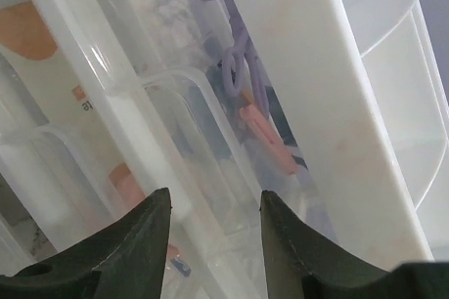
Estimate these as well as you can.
- left/right distance from the fingertips to the white organizer located at (307, 87)
Give it in centimeters. Return JSON. Use signs: + is right.
- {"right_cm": 3.0}
- Give the along-axis distance from the fingertip plane to the white organizer located at (307, 87). Give it in centimeters. Return JSON.
- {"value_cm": 1.0}
